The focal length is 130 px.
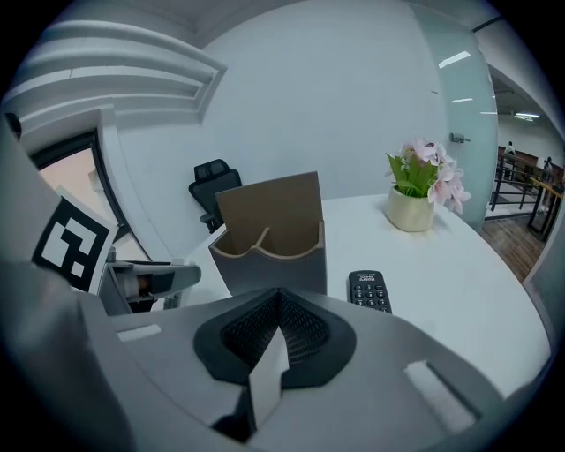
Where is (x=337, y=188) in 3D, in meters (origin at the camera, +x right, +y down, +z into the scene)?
(0.505, -0.321, 1.126)

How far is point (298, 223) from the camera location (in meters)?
0.177

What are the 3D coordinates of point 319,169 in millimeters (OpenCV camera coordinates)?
(329, -476, 1098)

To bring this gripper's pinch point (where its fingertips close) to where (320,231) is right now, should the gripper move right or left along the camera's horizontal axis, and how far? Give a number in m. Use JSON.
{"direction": "right", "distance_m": 0.051}

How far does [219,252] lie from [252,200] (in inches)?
3.44

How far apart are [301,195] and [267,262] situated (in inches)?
3.57

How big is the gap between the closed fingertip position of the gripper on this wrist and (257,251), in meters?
0.055

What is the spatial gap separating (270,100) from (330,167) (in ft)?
2.581

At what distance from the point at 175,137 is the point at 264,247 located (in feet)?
4.885

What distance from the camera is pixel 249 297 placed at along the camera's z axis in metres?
0.086

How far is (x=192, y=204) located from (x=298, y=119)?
1.211 metres

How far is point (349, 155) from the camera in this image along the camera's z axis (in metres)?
0.961

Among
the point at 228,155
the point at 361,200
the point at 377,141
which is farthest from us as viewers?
the point at 228,155

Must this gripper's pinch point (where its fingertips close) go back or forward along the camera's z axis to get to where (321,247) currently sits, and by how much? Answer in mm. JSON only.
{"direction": "forward", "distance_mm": 21}

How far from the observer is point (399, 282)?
15.3cm

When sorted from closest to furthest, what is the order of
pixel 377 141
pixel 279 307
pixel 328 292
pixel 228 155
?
pixel 279 307 < pixel 328 292 < pixel 377 141 < pixel 228 155

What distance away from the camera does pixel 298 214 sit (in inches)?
6.75

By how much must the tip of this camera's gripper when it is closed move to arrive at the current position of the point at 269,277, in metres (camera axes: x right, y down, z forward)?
(-0.008, 0.015, 0.056)

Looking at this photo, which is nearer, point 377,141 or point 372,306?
point 372,306

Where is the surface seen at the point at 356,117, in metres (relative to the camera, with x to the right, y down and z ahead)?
(0.581, -0.830, 0.794)

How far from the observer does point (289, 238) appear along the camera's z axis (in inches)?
7.48

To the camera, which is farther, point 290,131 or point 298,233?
point 290,131

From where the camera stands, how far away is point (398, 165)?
0.217 metres

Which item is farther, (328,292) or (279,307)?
(328,292)

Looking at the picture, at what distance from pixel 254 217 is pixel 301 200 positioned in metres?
0.073

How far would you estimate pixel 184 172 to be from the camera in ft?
3.435

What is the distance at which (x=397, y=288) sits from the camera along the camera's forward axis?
14.8cm
